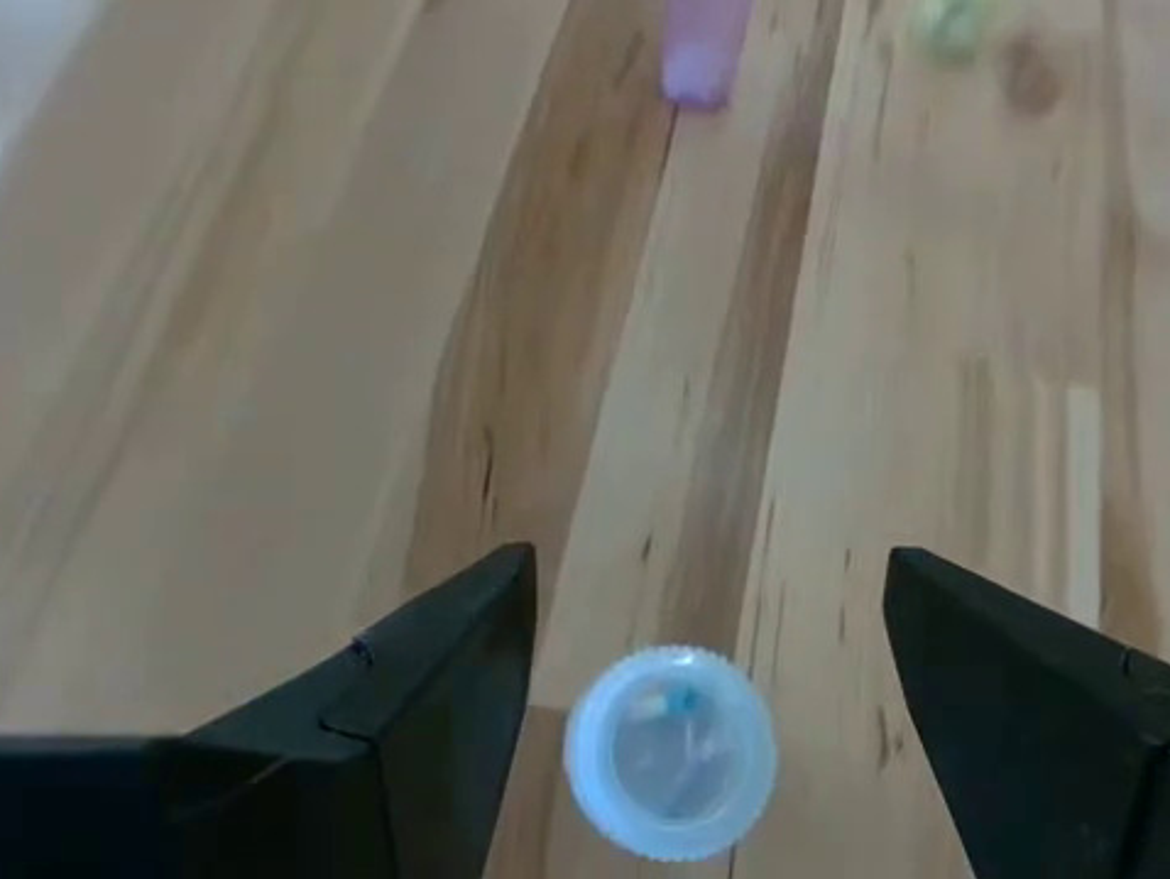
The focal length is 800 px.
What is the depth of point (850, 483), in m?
0.207
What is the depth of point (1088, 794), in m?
0.066
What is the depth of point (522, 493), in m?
0.198
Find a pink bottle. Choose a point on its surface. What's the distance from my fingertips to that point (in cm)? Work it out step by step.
Where the fingertips would meet: pixel (728, 587), depth ≈ 11.0 cm
Pink bottle: pixel (689, 74), depth ≈ 23.5 cm
Forward = object depth - fingertip depth = 23.5 - 11.0 = 12.5 cm
Right of the fingertips ≈ 0.0 cm
Down from the fingertips ≈ -13.0 cm
Distance = √(forward² + right² + down²) = √(12.5² + 0.0² + (-13.0)²) = 18.0 cm
